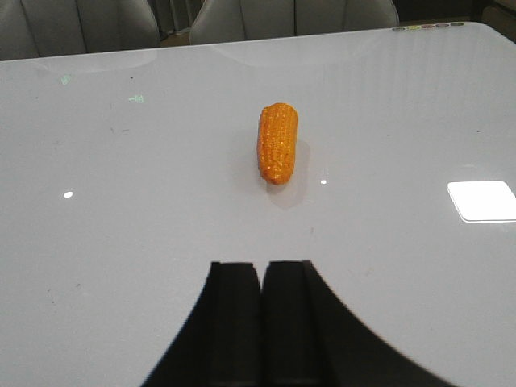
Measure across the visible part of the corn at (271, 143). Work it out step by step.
Real size ~ 4.0 cm
Opposite edges: (257, 142), (295, 145)
Apparent size = sqrt((295 - 257)**2 + (145 - 142)**2) = 38 px
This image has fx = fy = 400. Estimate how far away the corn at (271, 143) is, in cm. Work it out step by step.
Depth = focal length * real size / apparent size = 400 * 4.0 / 38 = 42.1 cm
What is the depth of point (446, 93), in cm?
54.6
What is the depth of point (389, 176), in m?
0.40
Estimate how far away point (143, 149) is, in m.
0.50
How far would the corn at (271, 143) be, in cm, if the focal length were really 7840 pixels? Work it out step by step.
Depth = focal length * real size / apparent size = 7840 * 4.0 / 38 = 825.3 cm
